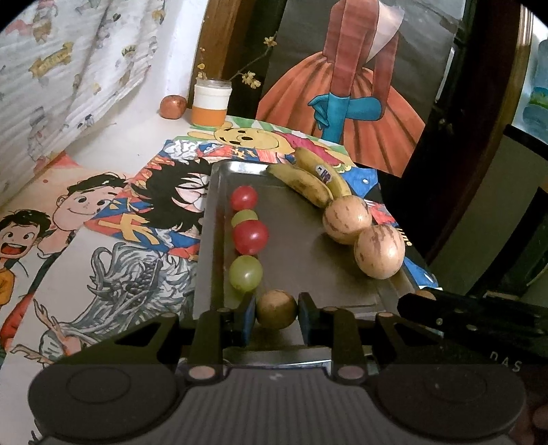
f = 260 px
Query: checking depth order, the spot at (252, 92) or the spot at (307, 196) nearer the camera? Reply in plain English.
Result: The spot at (307, 196) sits closer.
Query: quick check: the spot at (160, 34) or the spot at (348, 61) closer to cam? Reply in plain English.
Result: It's the spot at (160, 34).
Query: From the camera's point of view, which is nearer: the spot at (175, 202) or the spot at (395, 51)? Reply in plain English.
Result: It's the spot at (175, 202).
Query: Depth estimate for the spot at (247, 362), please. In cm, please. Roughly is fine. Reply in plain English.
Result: About 13cm.
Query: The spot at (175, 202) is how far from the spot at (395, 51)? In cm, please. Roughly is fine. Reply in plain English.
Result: About 84cm, straight-line.
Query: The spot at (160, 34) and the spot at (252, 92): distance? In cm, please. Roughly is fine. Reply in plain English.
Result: approx 40cm
